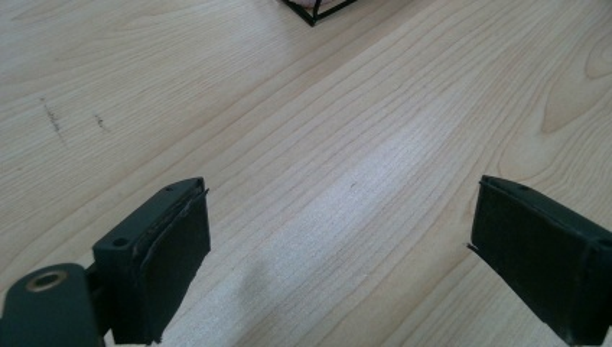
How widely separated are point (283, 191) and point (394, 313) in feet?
0.246

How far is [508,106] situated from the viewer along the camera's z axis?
0.180 metres

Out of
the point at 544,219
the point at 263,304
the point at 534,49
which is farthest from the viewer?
the point at 534,49

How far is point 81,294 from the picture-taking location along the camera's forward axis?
2.15 inches

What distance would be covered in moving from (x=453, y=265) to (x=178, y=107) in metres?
0.167

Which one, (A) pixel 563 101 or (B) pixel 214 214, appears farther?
(A) pixel 563 101

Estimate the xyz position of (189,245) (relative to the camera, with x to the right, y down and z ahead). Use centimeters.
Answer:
(-3.0, 1.9, 8.2)

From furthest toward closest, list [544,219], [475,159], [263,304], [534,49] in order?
[534,49]
[475,159]
[263,304]
[544,219]

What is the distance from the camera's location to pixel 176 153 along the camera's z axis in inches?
6.62

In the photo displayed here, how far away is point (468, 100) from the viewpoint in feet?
0.598

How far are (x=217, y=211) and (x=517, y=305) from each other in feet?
0.466

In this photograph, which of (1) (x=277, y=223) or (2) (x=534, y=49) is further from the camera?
(2) (x=534, y=49)

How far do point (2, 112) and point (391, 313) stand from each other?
0.781ft

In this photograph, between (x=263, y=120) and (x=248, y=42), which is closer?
(x=263, y=120)

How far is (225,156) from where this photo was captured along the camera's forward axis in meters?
0.167

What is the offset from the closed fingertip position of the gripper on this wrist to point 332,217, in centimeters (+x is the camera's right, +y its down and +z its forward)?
(0.3, 1.4, 3.9)

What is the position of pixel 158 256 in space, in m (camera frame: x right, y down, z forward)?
(-0.032, 0.018, 0.067)

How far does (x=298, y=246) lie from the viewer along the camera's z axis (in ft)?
0.481

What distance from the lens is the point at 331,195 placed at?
0.157 meters

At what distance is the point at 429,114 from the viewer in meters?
0.178

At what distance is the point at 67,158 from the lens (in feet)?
0.550

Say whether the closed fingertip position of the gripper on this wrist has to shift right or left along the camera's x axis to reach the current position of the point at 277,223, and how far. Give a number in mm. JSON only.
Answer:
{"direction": "left", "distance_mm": 23}

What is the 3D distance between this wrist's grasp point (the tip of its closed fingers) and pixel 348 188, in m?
0.047

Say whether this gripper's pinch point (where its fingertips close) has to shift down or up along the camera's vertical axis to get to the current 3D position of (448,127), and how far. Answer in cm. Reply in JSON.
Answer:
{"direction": "up", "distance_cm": 3.3}

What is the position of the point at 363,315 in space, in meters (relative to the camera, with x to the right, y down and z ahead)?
(0.024, 0.061, 0.134)
